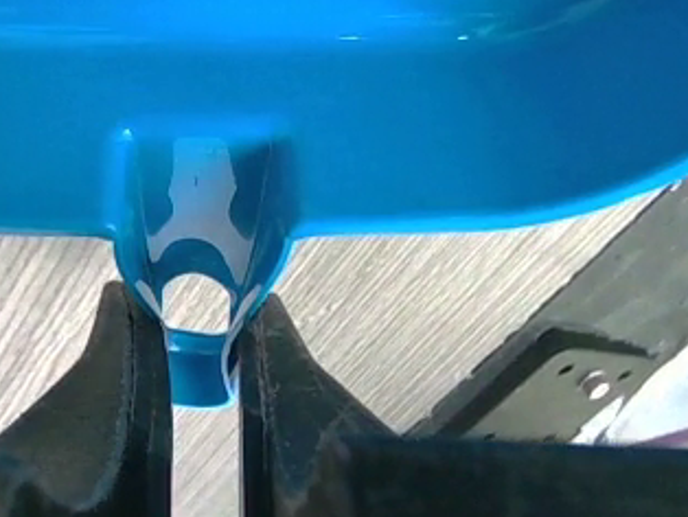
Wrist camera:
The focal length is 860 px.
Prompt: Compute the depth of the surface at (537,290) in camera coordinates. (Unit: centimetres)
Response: 27.6 cm.

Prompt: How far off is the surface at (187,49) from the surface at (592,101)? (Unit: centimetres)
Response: 4.7 cm.

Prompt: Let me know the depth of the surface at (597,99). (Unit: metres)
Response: 0.097 m.

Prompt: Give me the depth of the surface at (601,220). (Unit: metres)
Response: 0.261 m.

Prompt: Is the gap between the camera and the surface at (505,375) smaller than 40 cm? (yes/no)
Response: Yes.

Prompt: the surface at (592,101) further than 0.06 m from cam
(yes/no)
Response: Yes.

